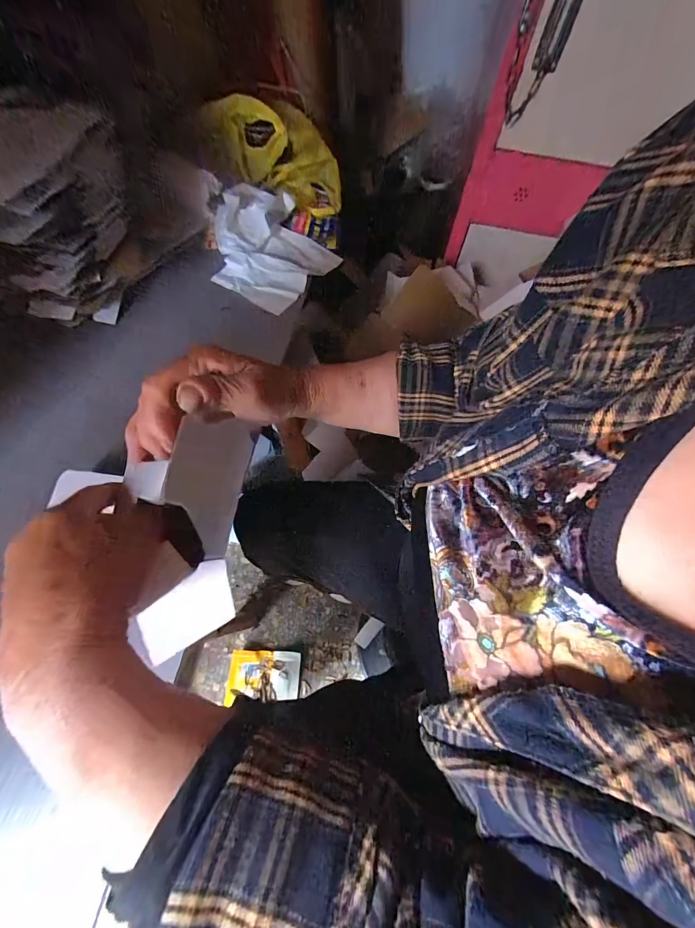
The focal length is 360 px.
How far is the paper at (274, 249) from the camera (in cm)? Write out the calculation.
Opposite edges: (218, 197), (302, 295)
Actual size ≈ 20.0 cm
Size in pixels = √((302 - 218)² + (295 - 197)²) = 129 px
Depth = focal length · actual size / size in pixels = 360 · 20.0 / 129 = 55.8 cm
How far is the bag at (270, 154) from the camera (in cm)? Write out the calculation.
Opposite edges: (199, 115), (340, 180)
Actual size ≈ 25.5 cm
Size in pixels = √((340 - 199)² + (180 - 115)²) = 155 px
Depth = focal length · actual size / size in pixels = 360 · 25.5 / 155 = 59.2 cm
